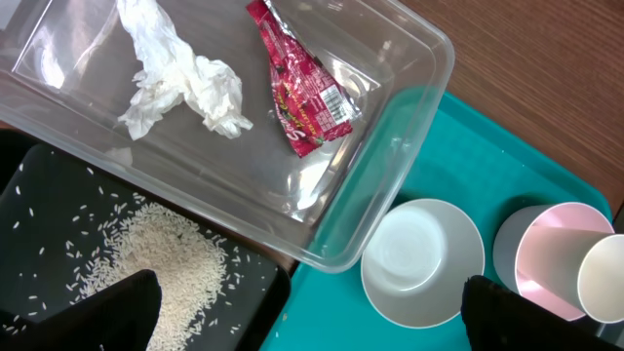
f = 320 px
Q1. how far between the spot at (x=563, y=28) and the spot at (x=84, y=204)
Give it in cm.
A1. 52.7 cm

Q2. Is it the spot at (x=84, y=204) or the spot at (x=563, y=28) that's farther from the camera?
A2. the spot at (x=563, y=28)

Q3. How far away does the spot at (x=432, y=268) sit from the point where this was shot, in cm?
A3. 33.4 cm

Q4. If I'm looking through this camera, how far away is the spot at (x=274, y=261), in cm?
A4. 31.3 cm

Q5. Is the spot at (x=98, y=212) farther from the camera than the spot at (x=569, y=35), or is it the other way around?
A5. the spot at (x=569, y=35)

